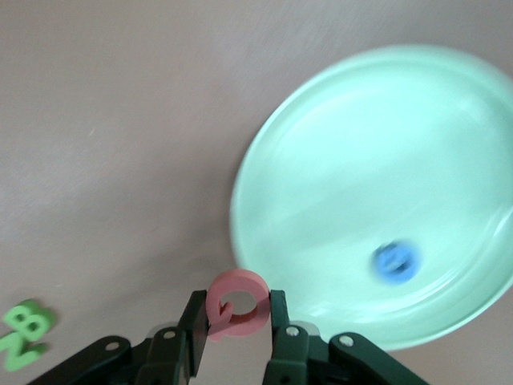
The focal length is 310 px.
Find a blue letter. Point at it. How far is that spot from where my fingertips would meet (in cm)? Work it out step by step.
Where the fingertips would meet: at (237, 306), depth ≈ 16.4 cm
Blue letter: at (394, 262), depth ≈ 22.3 cm
Ahead = object depth - fingertip depth = 22.3 - 16.4 = 5.9 cm
Right of the fingertips ≈ 10.9 cm
Down from the fingertips ≈ -1.0 cm
Straight-line distance = √(ahead² + right² + down²) = √(5.9² + 10.9² + (-1.0)²) = 12.4 cm
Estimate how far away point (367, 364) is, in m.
0.095
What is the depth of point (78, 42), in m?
0.197
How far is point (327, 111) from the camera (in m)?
0.201
